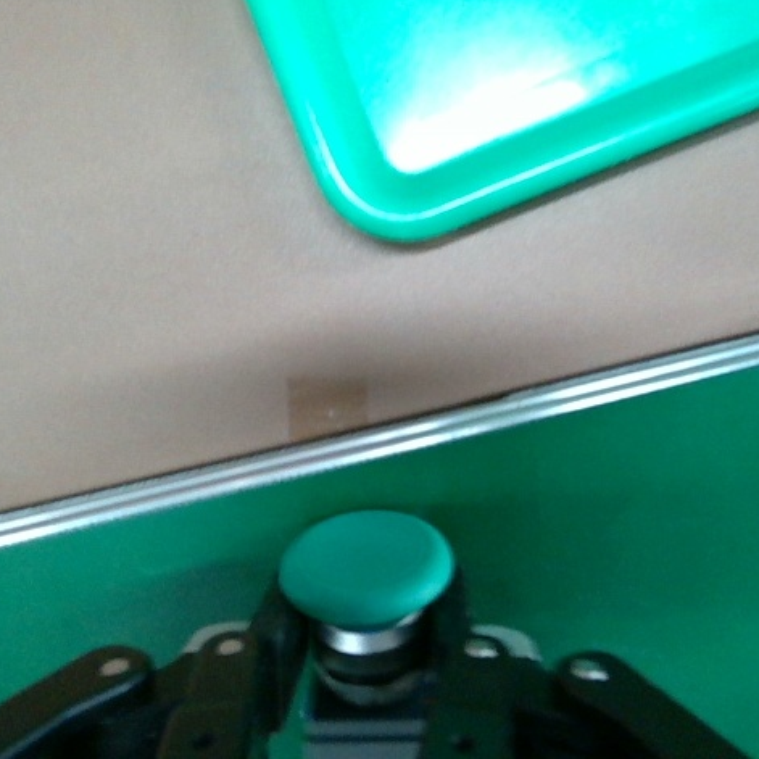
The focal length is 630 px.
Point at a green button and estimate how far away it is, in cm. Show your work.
Location: (364, 569)
Endpoints: (281, 570), (453, 570)
Span in the image = 453 - 281 = 172 px
True span ≈ 3.9 cm
Distance = focal length · true span / span in the image = 630 · 3.9 / 172 = 14.3 cm
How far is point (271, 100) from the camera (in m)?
0.21
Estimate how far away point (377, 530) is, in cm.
15.2
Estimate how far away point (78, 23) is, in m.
0.21
